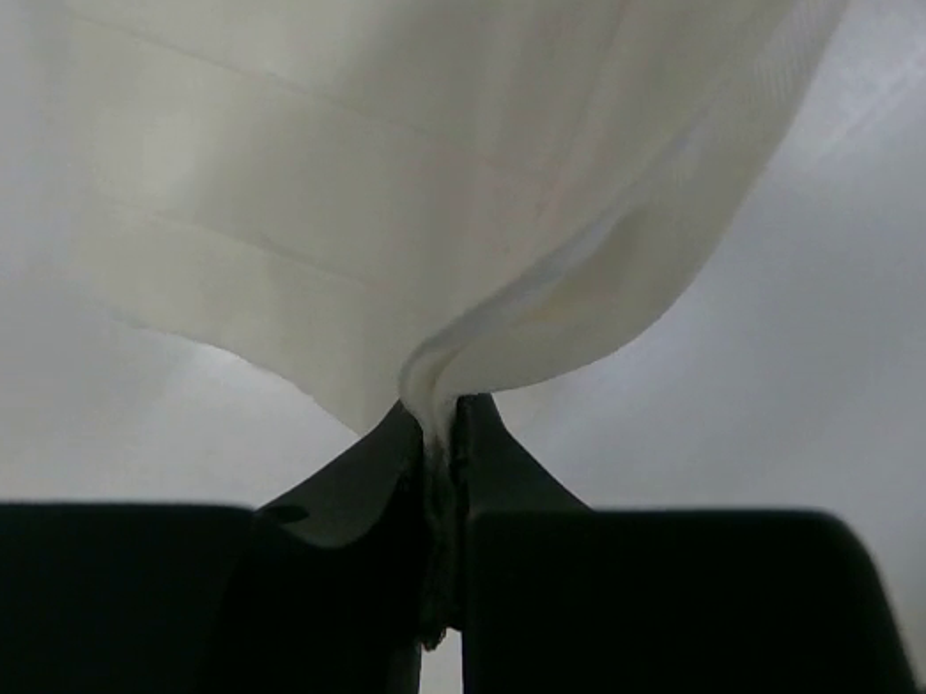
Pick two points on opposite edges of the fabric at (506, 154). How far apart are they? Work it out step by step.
True size ≈ 23.2 cm
Opposite edges: (80, 154), (769, 154)
Apparent size = 769 - 80 = 689 px
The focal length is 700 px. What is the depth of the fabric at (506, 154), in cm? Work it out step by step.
Depth = focal length × true size / apparent size = 700 × 23.2 / 689 = 23.6 cm
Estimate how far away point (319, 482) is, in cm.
8.6
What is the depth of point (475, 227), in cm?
23.4
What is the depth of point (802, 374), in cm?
26.7
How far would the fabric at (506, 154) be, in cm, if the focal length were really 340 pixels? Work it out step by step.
Depth = focal length × true size / apparent size = 340 × 23.2 / 689 = 11.4 cm
